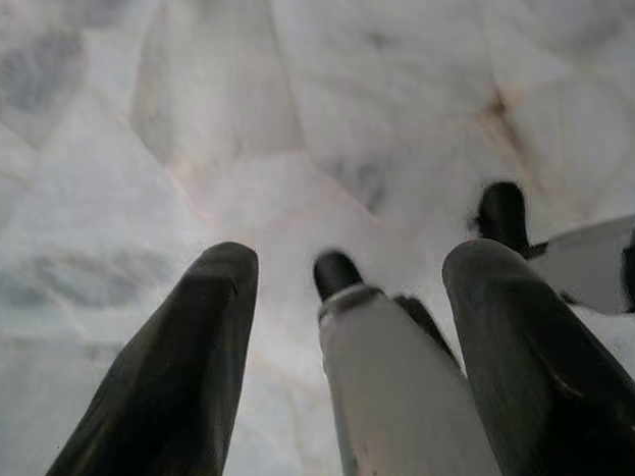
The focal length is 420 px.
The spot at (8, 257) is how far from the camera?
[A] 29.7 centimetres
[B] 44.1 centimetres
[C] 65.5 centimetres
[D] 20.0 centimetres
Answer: C
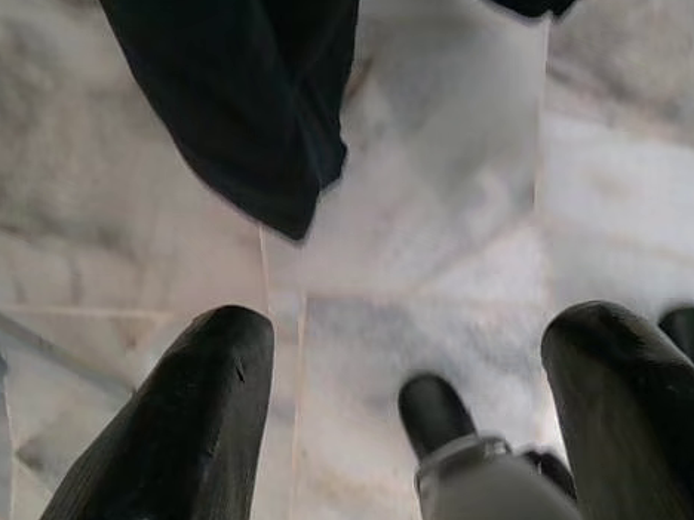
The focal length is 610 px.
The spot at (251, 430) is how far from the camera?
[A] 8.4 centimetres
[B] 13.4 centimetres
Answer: A
